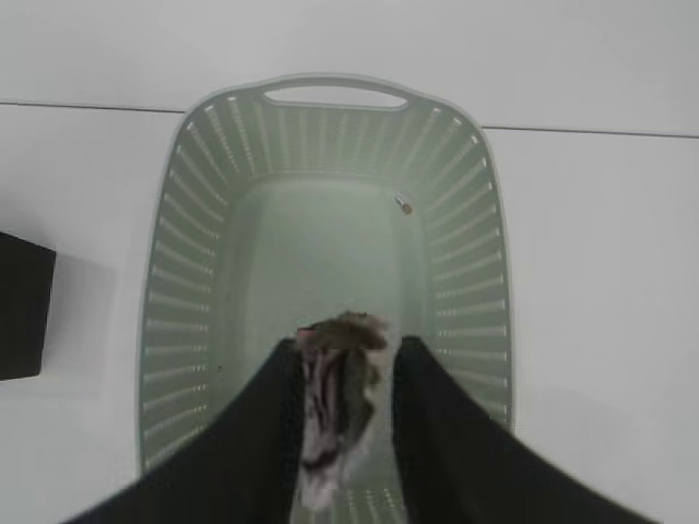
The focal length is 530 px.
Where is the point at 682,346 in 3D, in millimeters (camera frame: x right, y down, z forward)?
(205, 66, 336)

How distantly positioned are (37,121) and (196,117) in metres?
0.148

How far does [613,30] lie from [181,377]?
1.175 ft

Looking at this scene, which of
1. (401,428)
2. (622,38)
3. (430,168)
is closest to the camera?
(401,428)

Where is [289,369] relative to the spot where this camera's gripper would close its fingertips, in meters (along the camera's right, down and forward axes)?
(-0.010, -0.001, -0.021)

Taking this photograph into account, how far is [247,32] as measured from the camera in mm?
352

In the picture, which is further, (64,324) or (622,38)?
(622,38)

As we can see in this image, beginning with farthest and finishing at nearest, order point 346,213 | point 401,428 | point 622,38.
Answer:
point 622,38
point 346,213
point 401,428

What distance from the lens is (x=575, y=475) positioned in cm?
31.5

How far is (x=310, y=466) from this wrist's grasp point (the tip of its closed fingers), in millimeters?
29

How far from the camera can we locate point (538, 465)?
2.81 inches

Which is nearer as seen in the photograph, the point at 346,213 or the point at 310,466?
the point at 310,466

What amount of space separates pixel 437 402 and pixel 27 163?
1.053 ft

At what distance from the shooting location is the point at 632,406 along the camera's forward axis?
1.069 feet

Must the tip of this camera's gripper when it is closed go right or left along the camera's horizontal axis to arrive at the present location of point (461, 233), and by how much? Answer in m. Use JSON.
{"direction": "right", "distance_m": 0.060}

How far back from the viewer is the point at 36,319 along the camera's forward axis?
0.962 ft

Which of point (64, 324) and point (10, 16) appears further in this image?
point (10, 16)

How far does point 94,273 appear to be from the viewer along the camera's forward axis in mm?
313

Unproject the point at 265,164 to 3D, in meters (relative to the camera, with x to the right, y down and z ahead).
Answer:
(-0.050, -0.045, 0.312)

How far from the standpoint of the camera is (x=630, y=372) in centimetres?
33.0

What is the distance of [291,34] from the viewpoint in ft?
1.163

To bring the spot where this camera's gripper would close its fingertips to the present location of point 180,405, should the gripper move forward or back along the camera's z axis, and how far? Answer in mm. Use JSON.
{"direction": "forward", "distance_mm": 134}

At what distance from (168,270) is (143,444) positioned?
0.247ft

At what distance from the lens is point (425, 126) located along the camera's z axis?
0.893 ft

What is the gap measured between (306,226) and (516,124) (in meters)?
0.155

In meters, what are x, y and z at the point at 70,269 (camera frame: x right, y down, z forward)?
(-0.163, 0.016, 0.313)

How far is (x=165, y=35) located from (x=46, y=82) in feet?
0.255
